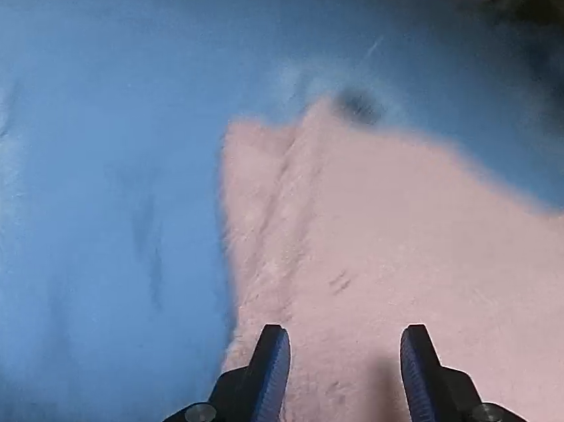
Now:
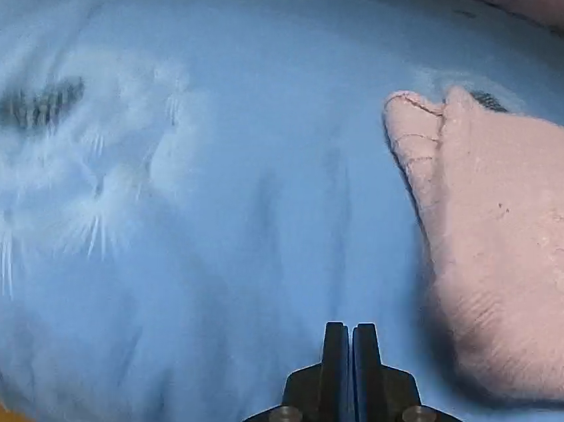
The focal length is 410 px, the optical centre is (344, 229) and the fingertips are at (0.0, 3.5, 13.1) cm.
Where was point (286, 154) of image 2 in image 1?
[93, 228]
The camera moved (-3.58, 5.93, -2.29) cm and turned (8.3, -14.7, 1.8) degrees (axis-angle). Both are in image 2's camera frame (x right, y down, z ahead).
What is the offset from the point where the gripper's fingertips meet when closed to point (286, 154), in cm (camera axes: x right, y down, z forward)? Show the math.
In image 1: (93, 228)
Lens distortion: noticeable, but triangulation still works here
Without the rotation = (93, 228) rotated by (-8.3, 14.7, -1.8) degrees = (220, 290)
Parallax in y = 290 - 154 = 136 px
Pixels from centre = 290 - 229 = 61 px
Depth = (focal length * move down - pixels from centre * move ahead) / parallax = (410 * 5.93 - 61 * (-2.29)) / 136 = (2431.3 - (-139.69)) / 136 = 2570.99 / 136 = 18.9 cm
Right of the camera = (x - centre x) * depth / focal length = (286 - 344) * 18.9 / 410 = -2.7 cm
Down from the camera = (y - centre y) * depth / focal length = (154 - 229) * 18.9 / 410 = -3.5 cm
From the fingertips = (right, down, depth) - fingertips = (-2.7, -3.5, 18.9) - (0.0, 3.5, 13.1) = (-2.7, -7.0, 5.8) cm
Between the fingers? no
